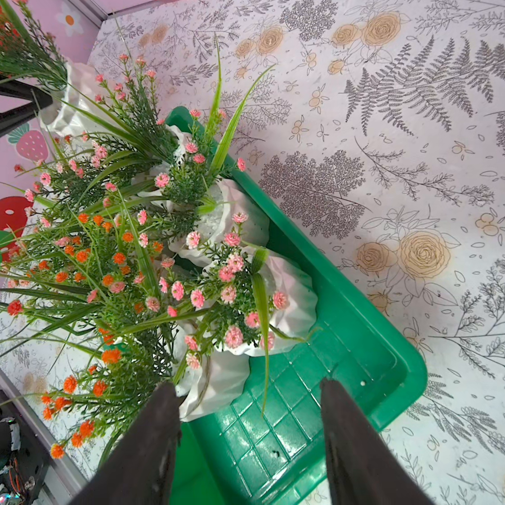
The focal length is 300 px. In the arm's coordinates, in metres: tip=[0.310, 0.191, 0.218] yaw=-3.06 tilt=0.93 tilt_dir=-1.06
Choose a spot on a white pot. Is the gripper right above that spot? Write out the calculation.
White pot: pixel (214, 225)
Going straight down, the gripper lands at: (361, 370)
Error right in the image ≈ -0.101 m
Error up in the image ≈ 0.115 m
Image right, in the arm's axes = (cos(yaw), sin(yaw)) = (cos(-3.06), sin(-3.06)) = (-0.997, -0.082)
Image up, in the arm's axes = (-sin(yaw), cos(yaw)) = (0.082, -0.997)
Move = error right × image right + error up × image up = -0.101 × (-0.997, -0.082) + 0.115 × (0.082, -0.997) = (0.110, -0.106) m
New position = tip + move = (0.310, 0.191) + (0.110, -0.106) = (0.420, 0.085) m
Length of the move = √(0.110² + (-0.106)²) = 0.153 m
Lined up (within 0.02 m)? 0.153 ≥ 0.02, so no
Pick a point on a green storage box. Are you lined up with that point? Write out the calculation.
Green storage box: pixel (250, 457)
Going straight down, the gripper lands at: (361, 370)
Error right in the image ≈ -0.112 m
Error up in the image ≈ -0.076 m
Image right, in the arm's axes = (cos(yaw), sin(yaw)) = (cos(-3.06), sin(-3.06)) = (-0.997, -0.082)
Image up, in the arm's axes = (-sin(yaw), cos(yaw)) = (0.082, -0.997)
Move = error right × image right + error up × image up = -0.112 × (-0.997, -0.082) + (-0.076) × (0.082, -0.997) = (0.105, 0.085) m
New position = tip + move = (0.310, 0.191) + (0.105, 0.085) = (0.415, 0.276) m
Length of the move = √(0.105² + 0.085²) = 0.135 m
Lined up (within 0.02 m)? 0.135 ≥ 0.02, so no
